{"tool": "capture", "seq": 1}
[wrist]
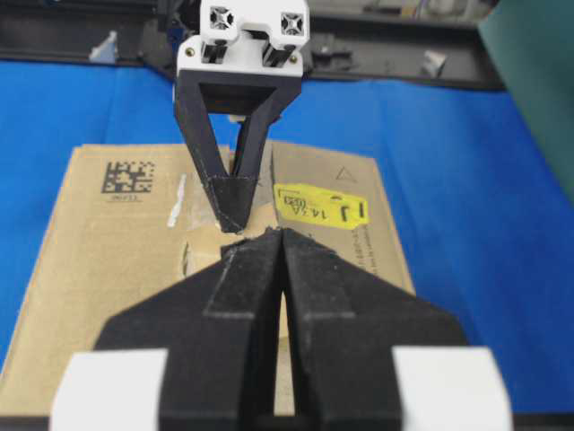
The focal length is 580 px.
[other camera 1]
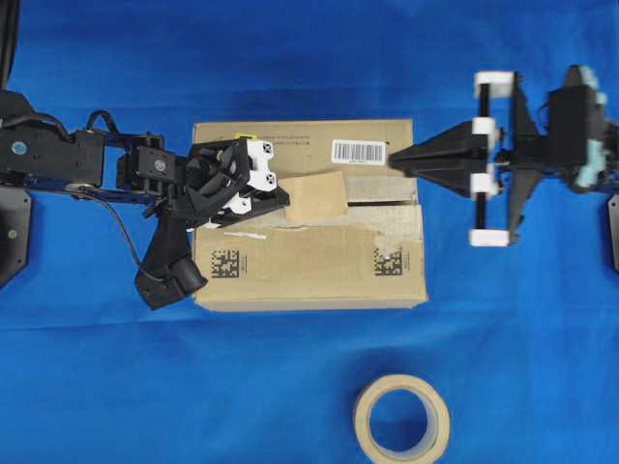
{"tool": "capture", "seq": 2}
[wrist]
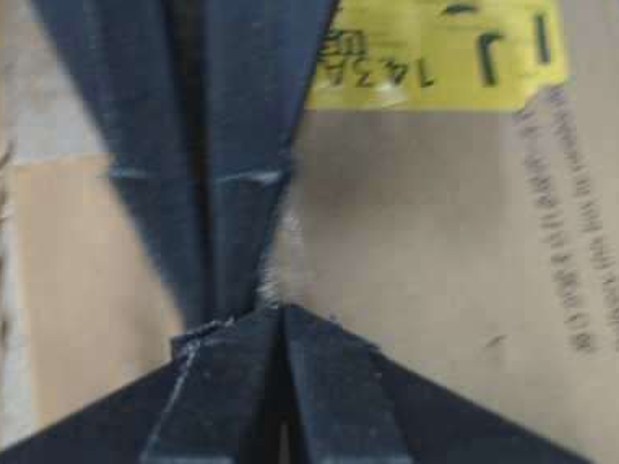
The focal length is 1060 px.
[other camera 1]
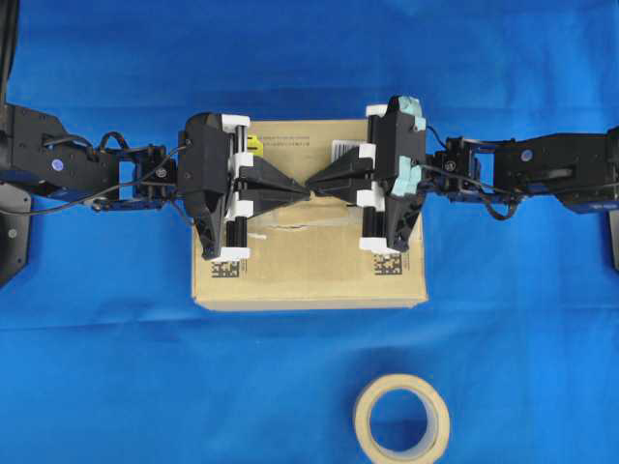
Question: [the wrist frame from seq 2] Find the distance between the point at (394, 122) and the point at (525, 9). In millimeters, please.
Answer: 44 mm

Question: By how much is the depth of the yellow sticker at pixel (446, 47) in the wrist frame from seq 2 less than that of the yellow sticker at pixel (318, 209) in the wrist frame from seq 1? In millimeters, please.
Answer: 147 mm

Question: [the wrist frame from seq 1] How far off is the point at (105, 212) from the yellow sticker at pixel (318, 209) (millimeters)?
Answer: 128 mm

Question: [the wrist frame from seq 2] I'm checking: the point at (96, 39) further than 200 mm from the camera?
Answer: no

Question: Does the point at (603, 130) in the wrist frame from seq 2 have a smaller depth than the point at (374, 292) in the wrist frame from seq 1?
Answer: no

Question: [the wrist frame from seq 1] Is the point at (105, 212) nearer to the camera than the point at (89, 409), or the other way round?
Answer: the point at (89, 409)

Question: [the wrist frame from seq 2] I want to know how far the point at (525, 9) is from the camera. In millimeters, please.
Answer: 223 mm

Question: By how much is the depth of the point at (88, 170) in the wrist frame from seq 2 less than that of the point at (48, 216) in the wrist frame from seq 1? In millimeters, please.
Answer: 294 mm

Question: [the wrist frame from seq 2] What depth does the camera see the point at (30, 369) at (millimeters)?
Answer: 169 mm

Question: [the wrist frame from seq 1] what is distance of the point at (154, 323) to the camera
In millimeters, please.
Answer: 95 mm

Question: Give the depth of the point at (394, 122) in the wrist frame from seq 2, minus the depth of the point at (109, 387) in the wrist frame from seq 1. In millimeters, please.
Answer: 122 mm

